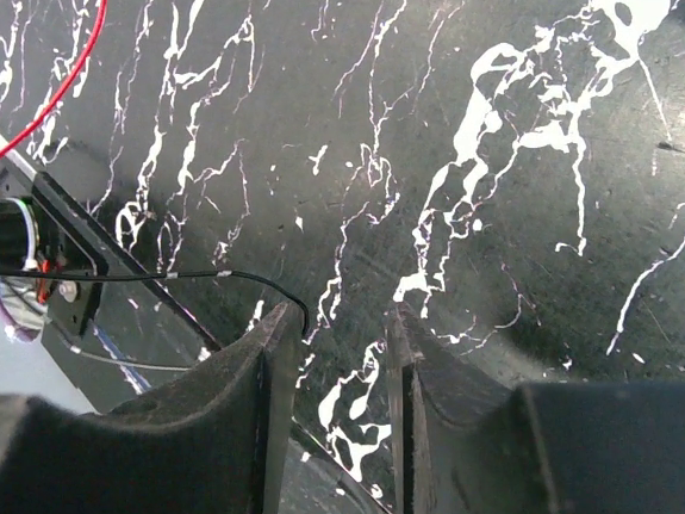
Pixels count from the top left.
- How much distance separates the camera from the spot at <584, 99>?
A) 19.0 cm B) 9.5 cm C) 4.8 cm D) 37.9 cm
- A
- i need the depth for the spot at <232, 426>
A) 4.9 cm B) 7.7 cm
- B
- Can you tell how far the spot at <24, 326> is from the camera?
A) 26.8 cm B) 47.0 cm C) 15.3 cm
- B
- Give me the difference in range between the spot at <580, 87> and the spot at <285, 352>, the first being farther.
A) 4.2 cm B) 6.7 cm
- B
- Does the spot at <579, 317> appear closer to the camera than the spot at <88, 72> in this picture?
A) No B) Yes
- B
